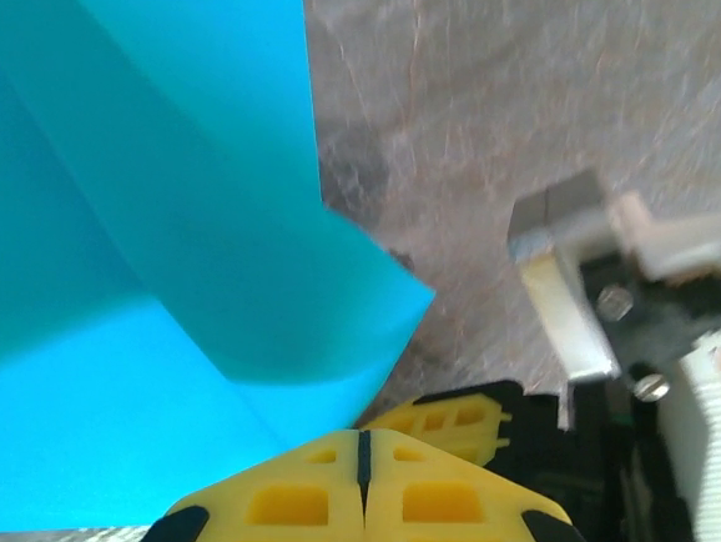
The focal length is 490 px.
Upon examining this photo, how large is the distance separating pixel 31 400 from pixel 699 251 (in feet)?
0.429

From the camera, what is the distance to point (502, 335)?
0.731 ft

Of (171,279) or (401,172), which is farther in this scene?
(401,172)

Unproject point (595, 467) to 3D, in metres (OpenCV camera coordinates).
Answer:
(0.055, 0.046, 0.113)

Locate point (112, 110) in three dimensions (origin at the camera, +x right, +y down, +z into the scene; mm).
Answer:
(-46, -30, 91)

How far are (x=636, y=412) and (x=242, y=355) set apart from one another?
0.103 meters

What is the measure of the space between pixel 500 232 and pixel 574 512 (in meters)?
0.108

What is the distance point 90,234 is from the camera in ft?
0.311

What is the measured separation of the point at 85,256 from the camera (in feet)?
0.313

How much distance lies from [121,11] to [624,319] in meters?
0.108

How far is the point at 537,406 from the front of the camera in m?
0.142

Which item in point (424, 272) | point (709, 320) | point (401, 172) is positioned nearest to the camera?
point (709, 320)

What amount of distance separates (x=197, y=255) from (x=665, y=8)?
0.236 meters

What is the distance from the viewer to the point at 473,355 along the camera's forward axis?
0.211 meters

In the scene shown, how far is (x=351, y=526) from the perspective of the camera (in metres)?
0.060

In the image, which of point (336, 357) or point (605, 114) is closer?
point (336, 357)

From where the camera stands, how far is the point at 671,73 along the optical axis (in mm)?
248

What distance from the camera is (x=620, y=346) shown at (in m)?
0.096

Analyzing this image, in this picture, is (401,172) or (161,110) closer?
(161,110)

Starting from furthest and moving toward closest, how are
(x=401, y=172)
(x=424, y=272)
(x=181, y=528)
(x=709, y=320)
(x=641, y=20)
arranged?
(x=641, y=20) → (x=424, y=272) → (x=401, y=172) → (x=709, y=320) → (x=181, y=528)

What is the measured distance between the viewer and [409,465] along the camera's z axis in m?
0.075

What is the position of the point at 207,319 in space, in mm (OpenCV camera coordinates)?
(-37, 11, 117)

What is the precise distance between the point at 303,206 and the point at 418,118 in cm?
4.6
